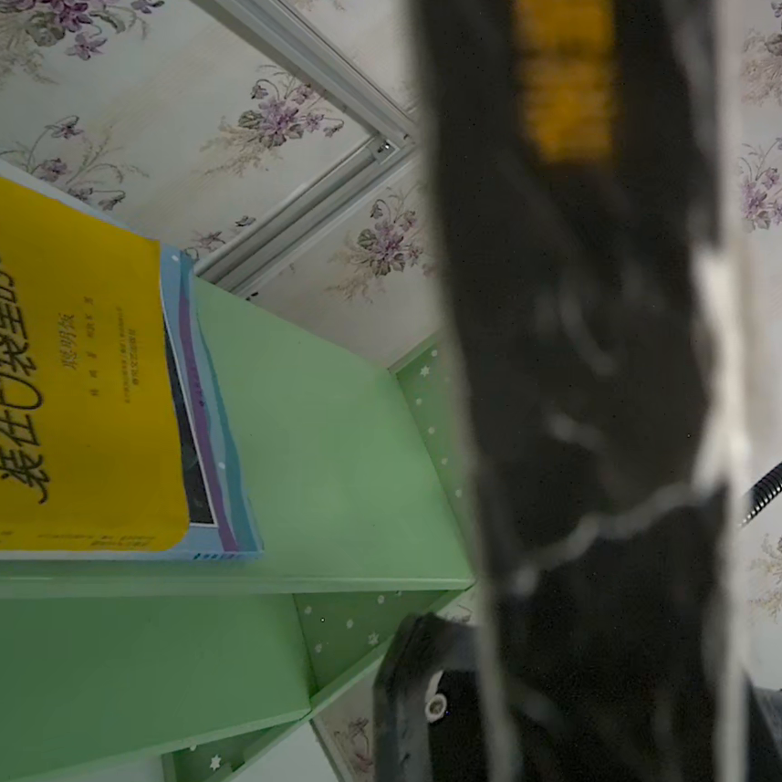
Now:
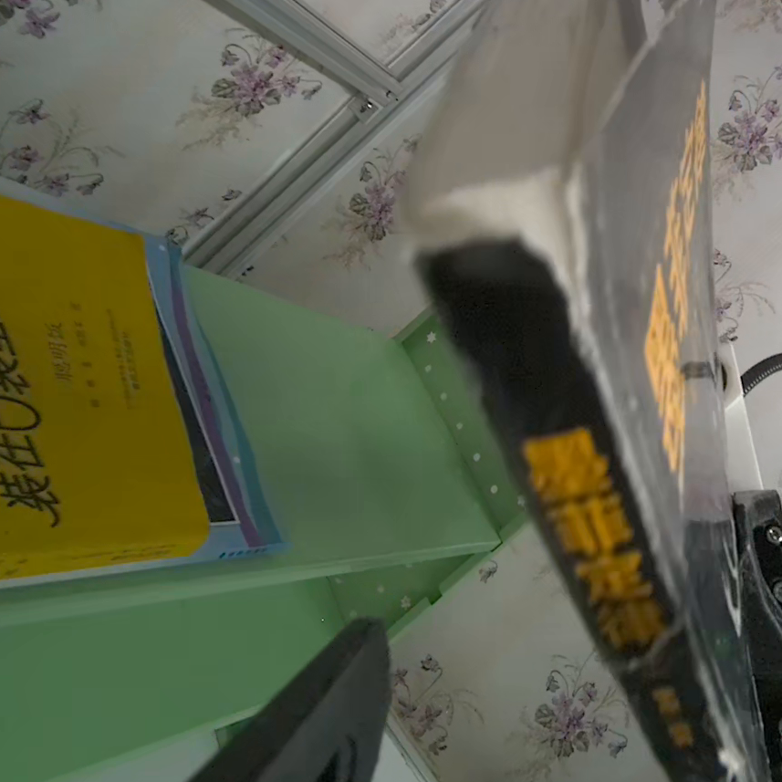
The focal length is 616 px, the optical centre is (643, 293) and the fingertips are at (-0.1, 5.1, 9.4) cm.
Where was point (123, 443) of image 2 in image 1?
[117, 434]
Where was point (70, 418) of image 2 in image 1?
[70, 403]
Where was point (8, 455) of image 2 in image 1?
[8, 431]
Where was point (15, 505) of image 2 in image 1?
[7, 478]
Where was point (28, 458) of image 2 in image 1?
[26, 436]
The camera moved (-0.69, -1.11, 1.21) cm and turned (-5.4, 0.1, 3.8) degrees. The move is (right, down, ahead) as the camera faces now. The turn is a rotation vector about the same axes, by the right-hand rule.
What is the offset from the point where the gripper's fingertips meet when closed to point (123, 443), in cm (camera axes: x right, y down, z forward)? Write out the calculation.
Match in image 1: (117, 434)
Lens distortion: small
With the camera's turn undone = (117, 434) rotated by (5.4, -0.1, -3.8) degrees = (134, 408)
Disparity in y = 408 - 443 = -35 px
Pixels from centre = 408 - 293 = 115 px
Depth = (focal length × move down - pixels from centre × move ahead) / disparity = (616 × (-1.11) - 115 × 1.21) / (-35) = (-683.76 - 139.15) / (-35) = -822.91 / (-35) = 23.5 cm
Right of the camera ≈ -19.9 cm
Down from the camera ≈ 5.4 cm
From the fingertips = (right, down, depth) - fingertips = (-19.9, 5.4, 23.5) - (-0.1, 5.1, 9.4) = (-19.8, 0.3, 14.1) cm
If I closed now, would that point be between the fingertips? no
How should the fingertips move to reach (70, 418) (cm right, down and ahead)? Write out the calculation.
Match in image 1: (70, 403)
Lens distortion: small
With the camera's turn undone = (70, 403) rotated by (5.4, -0.1, -3.8) degrees = (83, 381)
Disparity in y = 381 - 418 = -37 px
Pixels from centre = 381 - 293 = 88 px
Depth = (focal length × move down - pixels from centre × move ahead) / disparity = (616 × (-1.11) - 88 × 1.21) / (-37) = (-683.76 - 106.48) / (-37) = -790.24 / (-37) = 21.4 cm
Right of the camera ≈ -20.0 cm
Down from the camera ≈ 4.1 cm
From the fingertips = (right, down, depth) - fingertips = (-20.0, 4.1, 21.4) - (-0.1, 5.1, 9.4) = (-19.9, -1.0, 12.0) cm
If I closed now, would that point be between the fingertips? no
